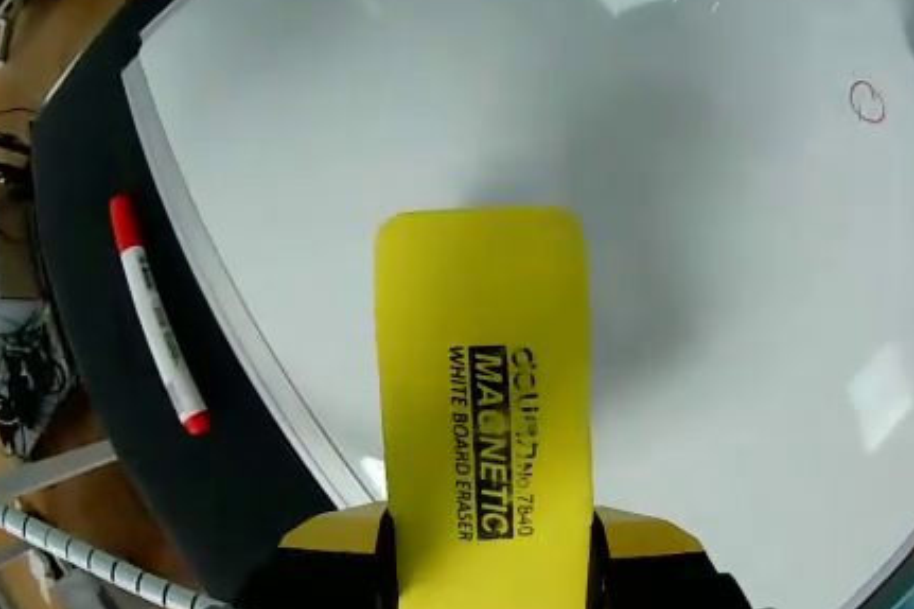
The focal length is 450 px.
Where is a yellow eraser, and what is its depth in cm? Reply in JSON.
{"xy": [484, 287], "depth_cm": 9.0}
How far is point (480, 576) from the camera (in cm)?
8.6
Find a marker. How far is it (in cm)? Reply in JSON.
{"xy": [164, 344], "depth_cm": 18.1}
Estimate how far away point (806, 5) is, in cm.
17.1
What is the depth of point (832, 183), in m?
0.173
